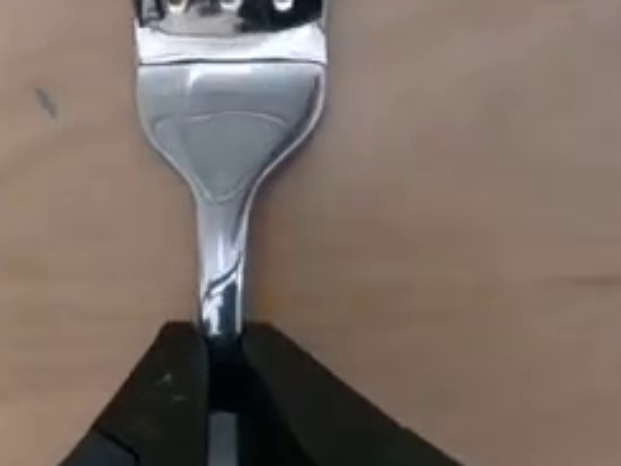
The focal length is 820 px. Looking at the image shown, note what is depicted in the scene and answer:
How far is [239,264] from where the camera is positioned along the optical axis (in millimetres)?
102

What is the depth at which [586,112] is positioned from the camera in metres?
0.11

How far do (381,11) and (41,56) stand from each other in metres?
0.04

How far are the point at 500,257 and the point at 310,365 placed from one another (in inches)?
1.19

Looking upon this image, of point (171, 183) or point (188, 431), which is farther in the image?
point (171, 183)

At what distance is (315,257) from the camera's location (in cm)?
10.5

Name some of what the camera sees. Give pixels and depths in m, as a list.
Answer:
- fork (224, 6): 0.103 m

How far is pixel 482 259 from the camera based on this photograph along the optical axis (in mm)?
107

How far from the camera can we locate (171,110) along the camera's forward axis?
0.10 meters

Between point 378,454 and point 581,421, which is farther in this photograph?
point 581,421

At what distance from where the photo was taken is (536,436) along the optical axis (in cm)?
10.8

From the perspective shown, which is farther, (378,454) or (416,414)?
(416,414)

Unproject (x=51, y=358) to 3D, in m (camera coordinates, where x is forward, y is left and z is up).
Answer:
(0.107, 0.035, -0.017)

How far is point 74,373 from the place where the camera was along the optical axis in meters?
0.11

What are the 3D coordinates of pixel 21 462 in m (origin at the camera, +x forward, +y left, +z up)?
(0.108, 0.040, -0.032)

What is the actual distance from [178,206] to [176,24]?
0.076ft

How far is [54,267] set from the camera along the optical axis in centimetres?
10.6

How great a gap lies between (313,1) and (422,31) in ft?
0.04
